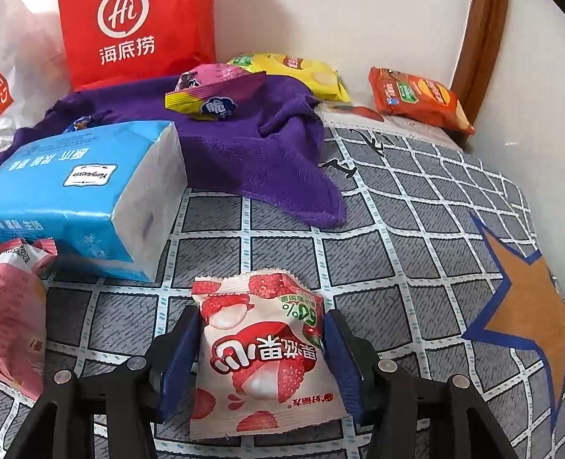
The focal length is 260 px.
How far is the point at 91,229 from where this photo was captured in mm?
89

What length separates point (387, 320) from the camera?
12.1 cm

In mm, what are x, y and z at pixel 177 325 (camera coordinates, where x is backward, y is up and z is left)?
(-94, -38, 41)

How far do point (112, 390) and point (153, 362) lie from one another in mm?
18

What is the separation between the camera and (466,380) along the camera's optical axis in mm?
62

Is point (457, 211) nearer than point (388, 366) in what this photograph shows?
No

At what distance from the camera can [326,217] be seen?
163 mm

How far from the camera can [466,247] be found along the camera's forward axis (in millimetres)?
164

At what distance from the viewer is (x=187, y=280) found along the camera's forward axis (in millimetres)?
130

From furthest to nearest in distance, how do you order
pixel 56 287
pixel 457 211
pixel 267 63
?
pixel 267 63, pixel 457 211, pixel 56 287

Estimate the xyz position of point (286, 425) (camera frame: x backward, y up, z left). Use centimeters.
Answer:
(-7.7, -7.1, -0.3)

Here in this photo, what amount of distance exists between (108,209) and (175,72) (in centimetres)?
30.6

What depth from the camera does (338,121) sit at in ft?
0.969

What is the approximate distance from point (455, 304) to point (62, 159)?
0.240m

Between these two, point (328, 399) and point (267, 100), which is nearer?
point (328, 399)

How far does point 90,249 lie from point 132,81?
321 millimetres

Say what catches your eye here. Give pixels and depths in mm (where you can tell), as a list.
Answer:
- blue tissue pack [79,194]: 89 mm
- orange packet [416,97]: 341 mm
- red paper bag [135,24]
- grey checked cloth [387,255]: 148 mm

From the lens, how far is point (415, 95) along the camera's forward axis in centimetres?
34.2
